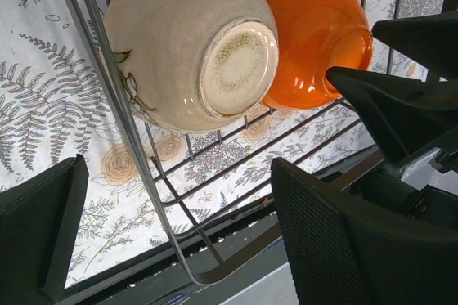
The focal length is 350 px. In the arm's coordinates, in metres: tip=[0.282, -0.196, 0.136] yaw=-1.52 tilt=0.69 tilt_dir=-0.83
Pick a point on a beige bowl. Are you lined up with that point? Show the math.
Beige bowl: at (190, 26)
Where the gripper would land, going straight down: (81, 76)
Offset right in the image ≈ 0.037 m
Offset up in the image ≈ 0.044 m
Image right, in the arm's axes = (cos(yaw), sin(yaw)) = (cos(-1.52), sin(-1.52)) = (0.051, -0.999)
Image up, in the arm's axes = (-sin(yaw), cos(yaw)) = (0.999, 0.051)
Move = offset right · image right + offset up · image up = 0.037 · (0.051, -0.999) + 0.044 · (0.999, 0.051) = (0.046, -0.035) m
New position = tip + move = (0.282, -0.196) + (0.046, -0.035) = (0.328, -0.231) m
Length of the move = √(0.046² + (-0.035)²) = 0.058 m
Lined up (within 0.02 m)? 0.058 ≥ 0.02, so no
